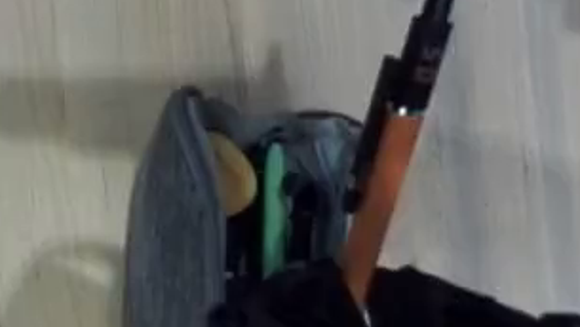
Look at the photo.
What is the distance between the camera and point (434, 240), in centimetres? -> It's 36.2 centimetres away.
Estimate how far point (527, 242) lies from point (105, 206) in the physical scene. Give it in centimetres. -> It's about 21.5 centimetres.
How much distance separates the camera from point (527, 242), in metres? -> It's roughly 0.371 metres from the lens.
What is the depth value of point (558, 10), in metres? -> Roughly 0.383 metres from the viewpoint.
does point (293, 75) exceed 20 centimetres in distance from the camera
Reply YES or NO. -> YES
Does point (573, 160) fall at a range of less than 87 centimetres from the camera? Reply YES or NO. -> YES
